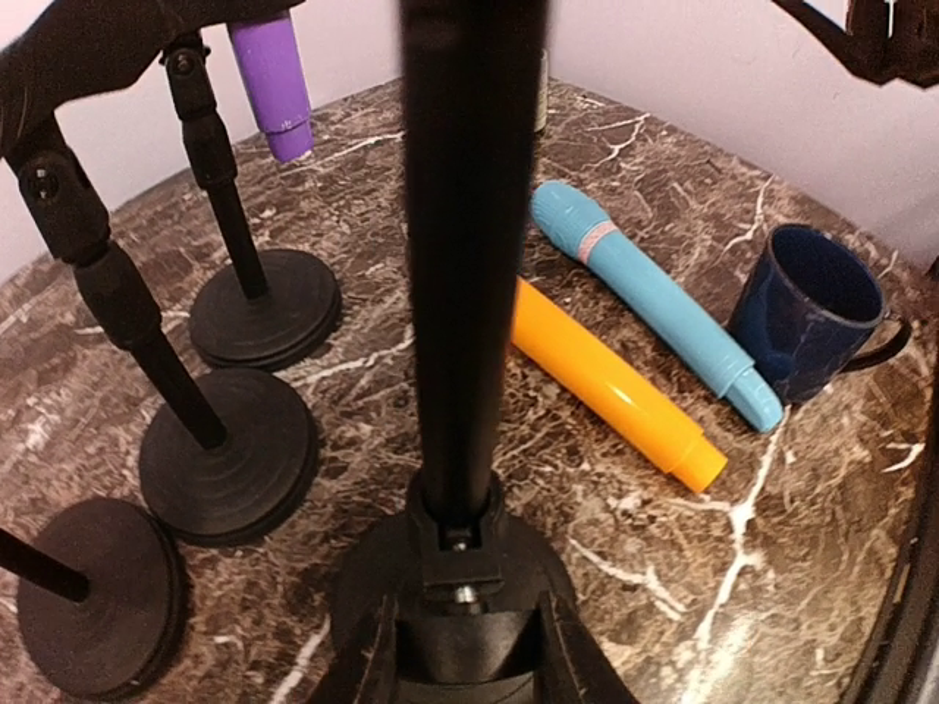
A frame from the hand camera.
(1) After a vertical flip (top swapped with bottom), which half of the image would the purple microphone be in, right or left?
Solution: left
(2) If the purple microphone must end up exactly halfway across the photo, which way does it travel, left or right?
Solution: right
